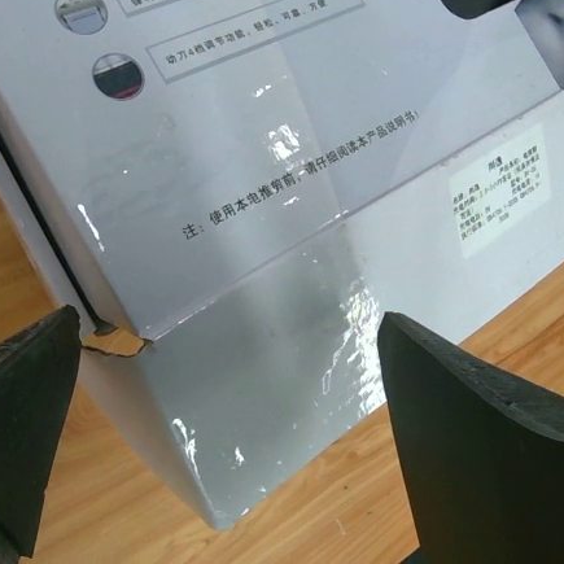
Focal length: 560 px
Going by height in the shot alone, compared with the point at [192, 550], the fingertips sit higher.
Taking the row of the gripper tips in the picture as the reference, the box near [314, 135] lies above it.
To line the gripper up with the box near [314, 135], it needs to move 2.4 cm right.
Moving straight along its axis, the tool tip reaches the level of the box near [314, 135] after 4.7 cm.
